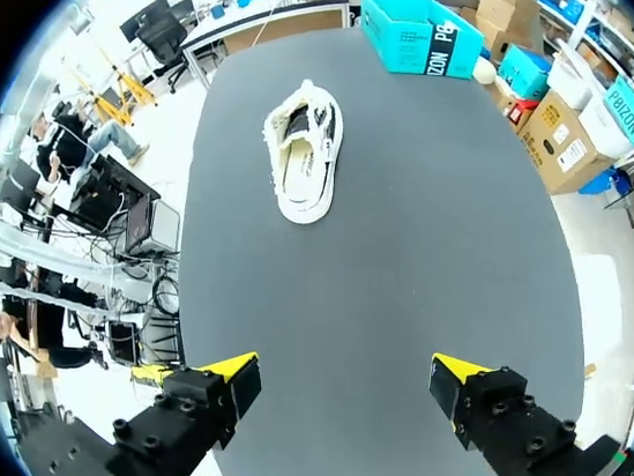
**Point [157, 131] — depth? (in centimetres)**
Roughly 185.5 centimetres from the viewpoint.

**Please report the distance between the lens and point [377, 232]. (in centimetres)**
Looks like 33.0 centimetres.

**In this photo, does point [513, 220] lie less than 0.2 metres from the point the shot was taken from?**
no

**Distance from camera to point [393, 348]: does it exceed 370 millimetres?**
no

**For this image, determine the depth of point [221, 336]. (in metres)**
0.313 metres.

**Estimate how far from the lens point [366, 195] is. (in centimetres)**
35.2 centimetres, roughly.

